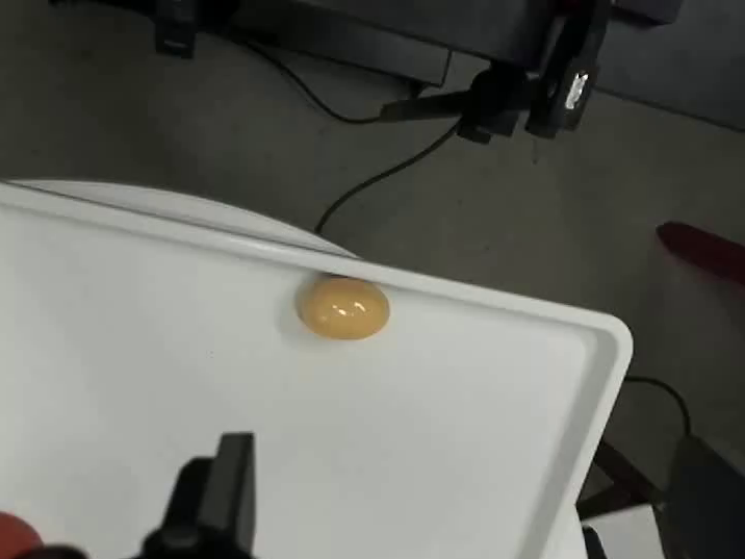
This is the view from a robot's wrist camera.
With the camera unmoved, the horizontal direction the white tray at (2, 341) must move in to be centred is right.
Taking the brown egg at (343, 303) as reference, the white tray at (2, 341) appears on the left side in the photo.
